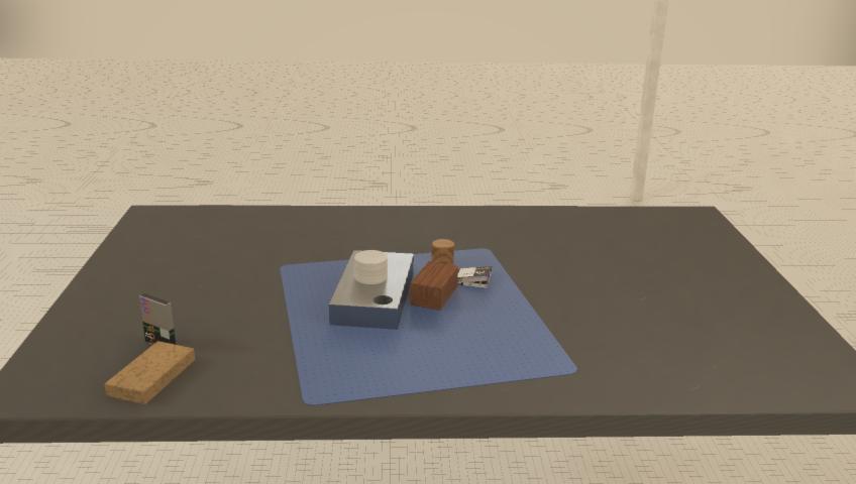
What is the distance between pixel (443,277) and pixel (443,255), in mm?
Around 88 millimetres.
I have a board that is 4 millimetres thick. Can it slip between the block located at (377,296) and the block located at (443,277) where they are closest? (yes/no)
Yes.
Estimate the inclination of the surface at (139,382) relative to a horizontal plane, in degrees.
Around 0 deg.
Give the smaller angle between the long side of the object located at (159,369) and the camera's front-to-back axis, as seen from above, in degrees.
Around 18 deg.
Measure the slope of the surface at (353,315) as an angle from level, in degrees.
Around 90 deg.
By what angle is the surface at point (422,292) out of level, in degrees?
Around 90 deg.
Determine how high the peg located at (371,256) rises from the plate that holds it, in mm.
Around 27 millimetres.
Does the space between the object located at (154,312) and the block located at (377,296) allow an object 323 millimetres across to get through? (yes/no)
No.
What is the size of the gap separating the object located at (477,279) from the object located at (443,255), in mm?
Around 6 millimetres.
